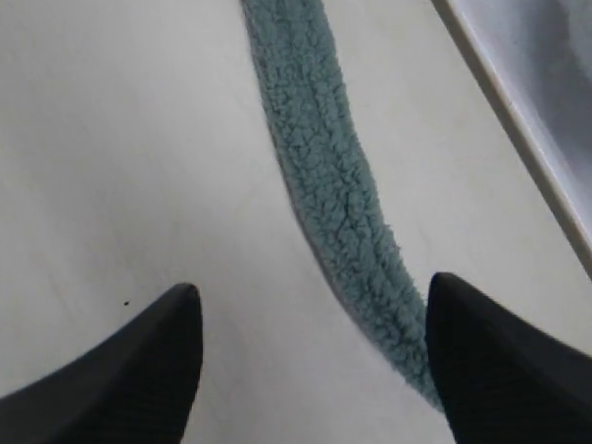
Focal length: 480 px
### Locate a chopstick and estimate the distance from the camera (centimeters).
Can't see any chopstick

### Work out how far the spot at pixel (249, 74) is from the scarf near (320, 162). Measure in centimeters.
4.7 cm

### Need depth of the spot at pixel (41, 158) from the camera. Measure in centimeters.
19.1 cm

### Report the point-to-point distance between the spot at pixel (223, 226) and the spot at pixel (45, 127). Measure in centimeters.
8.0 cm

